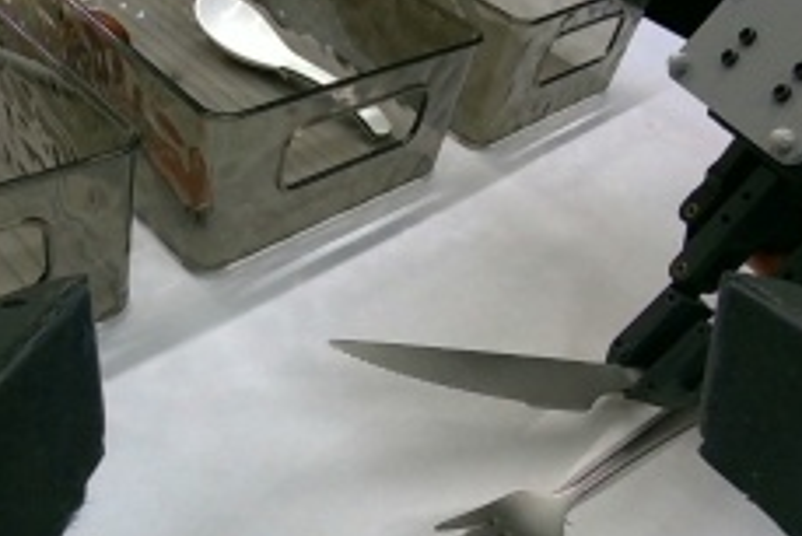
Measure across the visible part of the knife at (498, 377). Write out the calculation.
Real size ≈ 9.2 cm
Edge pixels: (377, 365), (621, 390)
Size in pixels = √((621 − 377)² + (390 − 365)²) = 245 px
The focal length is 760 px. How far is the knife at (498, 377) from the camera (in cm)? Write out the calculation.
Distance = focal length × real size ÷ size in pixels = 760 × 9.2 ÷ 245 = 28.5 cm
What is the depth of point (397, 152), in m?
0.350
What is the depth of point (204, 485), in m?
0.240
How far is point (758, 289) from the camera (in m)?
0.086
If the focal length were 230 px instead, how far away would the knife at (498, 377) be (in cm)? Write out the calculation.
Distance = focal length × real size ÷ size in pixels = 230 × 9.2 ÷ 245 = 8.6 cm
